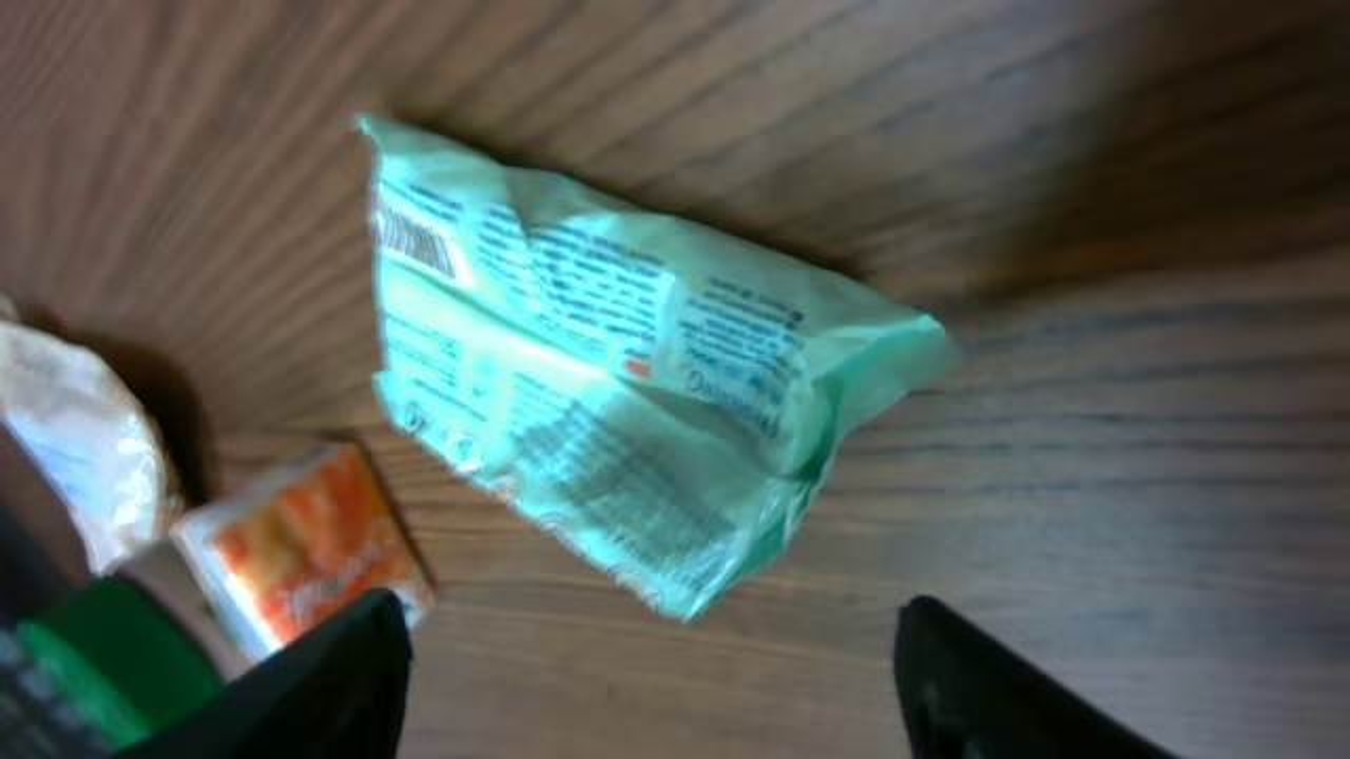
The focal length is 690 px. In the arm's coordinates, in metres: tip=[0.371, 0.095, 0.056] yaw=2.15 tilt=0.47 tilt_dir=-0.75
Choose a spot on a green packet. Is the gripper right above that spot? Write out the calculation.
Green packet: at (640, 367)
Where the gripper would land: (748, 495)
Gap right in the picture ≈ -0.025 m
Gap up in the picture ≈ 0.015 m
Picture right, in the arm's axes = (cos(yaw), sin(yaw)) = (cos(2.15), sin(2.15)) = (-0.547, 0.837)
Picture up, in the arm's axes = (-sin(yaw), cos(yaw)) = (-0.837, -0.547)
Move = gap right × picture right + gap up × picture up = -0.025 × (-0.547, 0.837) + 0.015 × (-0.837, -0.547) = (0.001, -0.029) m
New position = tip + move = (0.371, 0.095) + (0.001, -0.029) = (0.372, 0.066) m
Length of the move = √(0.001² + (-0.029)²) = 0.029 m
Lined up (within 0.02 m)? 0.029 ≥ 0.02, so no
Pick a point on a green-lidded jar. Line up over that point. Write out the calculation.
Green-lidded jar: at (129, 665)
Where the gripper would land: (748, 495)
Gap right in the picture ≈ -0.174 m
Gap up in the picture ≈ -0.101 m
Picture right, in the arm's axes = (cos(yaw), sin(yaw)) = (cos(2.15), sin(2.15)) = (-0.547, 0.837)
Picture up, in the arm's axes = (-sin(yaw), cos(yaw)) = (-0.837, -0.547)
Move = gap right × picture right + gap up × picture up = -0.174 × (-0.547, 0.837) + (-0.101) × (-0.837, -0.547) = (0.180, -0.090) m
New position = tip + move = (0.371, 0.095) + (0.180, -0.090) = (0.551, 0.005) m
Length of the move = √(0.180² + (-0.090)²) = 0.201 m
Lined up before the move (within 0.02 m)? 0.201 ≥ 0.02, so no
